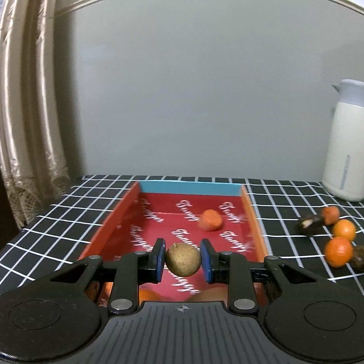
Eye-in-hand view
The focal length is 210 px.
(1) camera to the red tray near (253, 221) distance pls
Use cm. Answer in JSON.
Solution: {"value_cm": 22.0}
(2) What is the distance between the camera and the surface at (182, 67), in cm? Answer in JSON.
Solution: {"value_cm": 44.3}
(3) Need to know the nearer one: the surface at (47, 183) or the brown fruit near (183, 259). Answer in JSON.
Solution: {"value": "brown fruit near (183, 259)"}
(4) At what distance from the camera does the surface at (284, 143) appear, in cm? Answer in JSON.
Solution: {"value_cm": 46.2}
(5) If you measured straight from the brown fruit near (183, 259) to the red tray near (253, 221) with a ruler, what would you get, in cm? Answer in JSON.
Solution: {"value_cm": 13.1}
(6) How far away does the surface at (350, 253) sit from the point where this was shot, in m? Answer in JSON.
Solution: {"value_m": 0.183}
